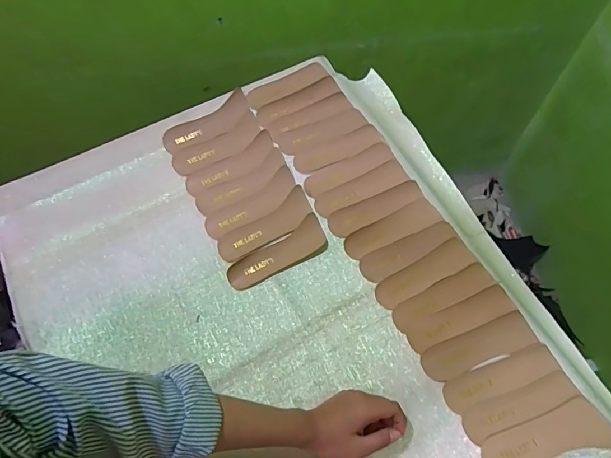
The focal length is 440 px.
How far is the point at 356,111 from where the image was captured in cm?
72.3

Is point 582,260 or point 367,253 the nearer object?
point 367,253

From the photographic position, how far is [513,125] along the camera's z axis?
127.7 centimetres

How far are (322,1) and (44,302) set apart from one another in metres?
0.741

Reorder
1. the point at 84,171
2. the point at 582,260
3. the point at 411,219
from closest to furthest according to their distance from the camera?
the point at 411,219
the point at 84,171
the point at 582,260

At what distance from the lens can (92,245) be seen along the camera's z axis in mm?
659

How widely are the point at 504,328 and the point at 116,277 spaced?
21.00 inches

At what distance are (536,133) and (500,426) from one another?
1.008 metres

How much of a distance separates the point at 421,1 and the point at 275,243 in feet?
2.119

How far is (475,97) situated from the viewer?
1.152 meters

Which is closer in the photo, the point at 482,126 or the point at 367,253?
the point at 367,253

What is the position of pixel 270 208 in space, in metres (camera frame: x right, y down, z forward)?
(-0.052, -0.031, 0.661)

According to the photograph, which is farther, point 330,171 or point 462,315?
point 330,171

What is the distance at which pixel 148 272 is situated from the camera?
63.1cm

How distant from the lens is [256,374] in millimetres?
563

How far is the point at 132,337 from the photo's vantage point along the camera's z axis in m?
0.585

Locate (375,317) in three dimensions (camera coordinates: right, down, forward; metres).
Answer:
(0.094, 0.120, 0.586)

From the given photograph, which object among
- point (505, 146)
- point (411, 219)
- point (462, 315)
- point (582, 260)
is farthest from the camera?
point (505, 146)

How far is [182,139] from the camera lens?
71.7 centimetres

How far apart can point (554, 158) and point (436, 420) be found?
96.3 centimetres

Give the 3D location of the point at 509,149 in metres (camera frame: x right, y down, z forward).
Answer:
(0.643, -0.251, 1.359)

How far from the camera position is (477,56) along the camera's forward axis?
1.029 meters

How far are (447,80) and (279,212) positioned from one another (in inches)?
26.66
